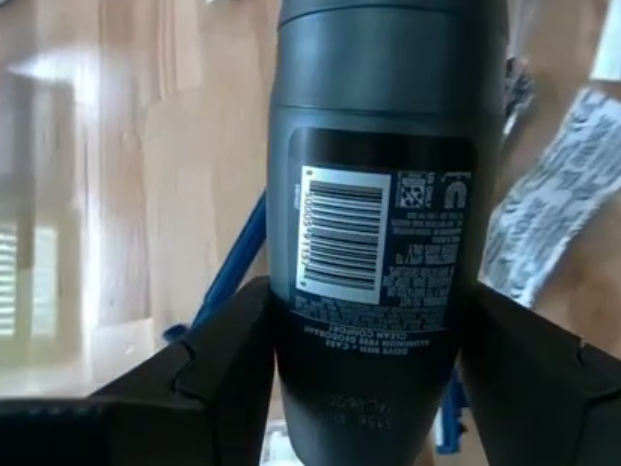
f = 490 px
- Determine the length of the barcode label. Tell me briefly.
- About 2 centimeters, I think.
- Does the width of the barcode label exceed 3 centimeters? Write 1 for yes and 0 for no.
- 0
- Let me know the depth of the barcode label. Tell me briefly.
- The depth is 8 centimeters.
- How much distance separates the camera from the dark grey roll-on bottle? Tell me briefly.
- Estimated at 8 centimeters.
